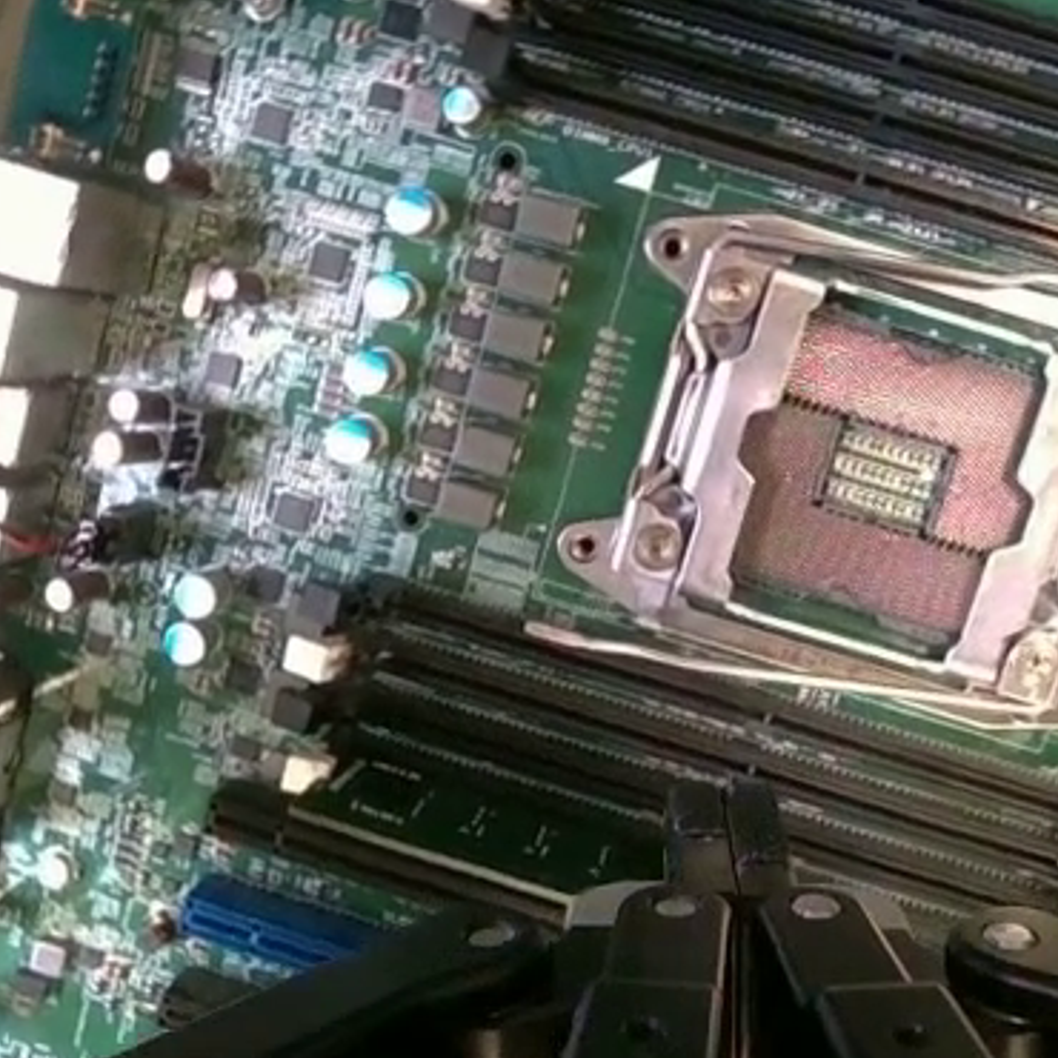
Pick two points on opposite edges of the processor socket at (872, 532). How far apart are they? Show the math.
True size ≈ 7.4 cm
Opposite edges: (832, 679), (945, 268)
Size in the image = √((945 − 832)² + (679 − 268)²) = 426 px
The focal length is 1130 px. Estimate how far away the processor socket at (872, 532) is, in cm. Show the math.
Distance = focal length × true size / size in the image = 1130 × 7.4 / 426 = 19.6 cm
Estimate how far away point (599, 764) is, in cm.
20.5
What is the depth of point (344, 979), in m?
0.094
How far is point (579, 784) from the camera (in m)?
0.207
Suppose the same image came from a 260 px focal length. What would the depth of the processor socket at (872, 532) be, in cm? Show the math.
Distance = focal length × true size / size in the image = 260 × 7.4 / 426 = 4.5 cm
